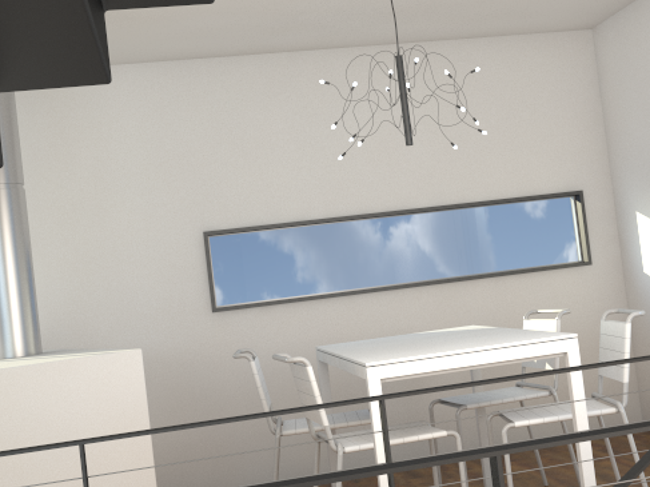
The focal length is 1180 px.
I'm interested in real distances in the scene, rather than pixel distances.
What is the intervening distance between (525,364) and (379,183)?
1.52 m

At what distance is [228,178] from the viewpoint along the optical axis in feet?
20.0

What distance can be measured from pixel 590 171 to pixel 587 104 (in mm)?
367

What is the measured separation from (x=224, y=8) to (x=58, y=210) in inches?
59.1

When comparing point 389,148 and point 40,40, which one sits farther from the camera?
point 389,148

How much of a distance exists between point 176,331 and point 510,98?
2.13 meters

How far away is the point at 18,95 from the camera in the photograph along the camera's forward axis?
5.98 metres

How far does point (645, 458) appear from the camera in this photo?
9.16 feet

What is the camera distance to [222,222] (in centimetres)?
607

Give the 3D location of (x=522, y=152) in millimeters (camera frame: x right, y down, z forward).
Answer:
(1058, -487, 6276)

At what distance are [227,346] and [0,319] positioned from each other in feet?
4.25

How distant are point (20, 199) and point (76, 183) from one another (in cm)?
84

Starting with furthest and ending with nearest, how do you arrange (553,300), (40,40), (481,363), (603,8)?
(553,300)
(603,8)
(481,363)
(40,40)

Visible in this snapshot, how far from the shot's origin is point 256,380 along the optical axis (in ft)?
15.1

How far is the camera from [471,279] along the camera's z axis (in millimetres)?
6199

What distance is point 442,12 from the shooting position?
5.57m

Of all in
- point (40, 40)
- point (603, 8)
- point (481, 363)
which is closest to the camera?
point (40, 40)

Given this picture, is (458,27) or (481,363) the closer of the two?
(481,363)

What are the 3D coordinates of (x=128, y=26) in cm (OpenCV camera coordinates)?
(-84, -94, 523)

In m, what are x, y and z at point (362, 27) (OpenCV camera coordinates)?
(0.18, -1.05, 5.72)

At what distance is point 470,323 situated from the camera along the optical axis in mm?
6197

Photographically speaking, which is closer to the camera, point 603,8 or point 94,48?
point 94,48

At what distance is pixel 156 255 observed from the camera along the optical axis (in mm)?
6025
